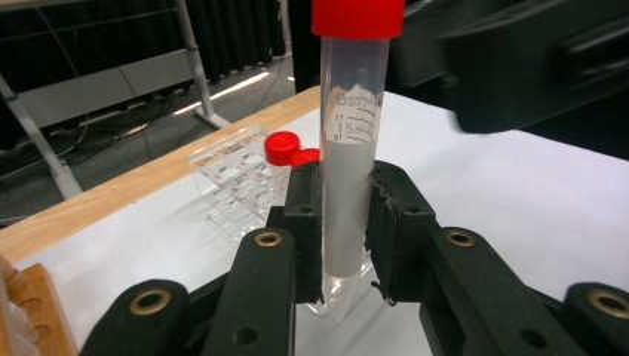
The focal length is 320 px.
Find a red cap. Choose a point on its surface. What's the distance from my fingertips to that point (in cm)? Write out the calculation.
Where the fingertips would meet: pixel (341, 200), depth ≈ 11.4 cm
Red cap: pixel (346, 18), depth ≈ 6.4 cm
Forward = object depth − fingertip depth = 6.4 − 11.4 = -5.0 cm
Right of the fingertips ≈ -0.3 cm
Down from the fingertips ≈ -3.9 cm
Total distance = √(forward² + right² + down²) = √((-5.0)² + (-0.3)² + (-3.9)²) = 6.3 cm
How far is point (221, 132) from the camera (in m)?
0.496
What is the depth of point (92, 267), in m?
0.277
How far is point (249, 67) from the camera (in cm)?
243.1
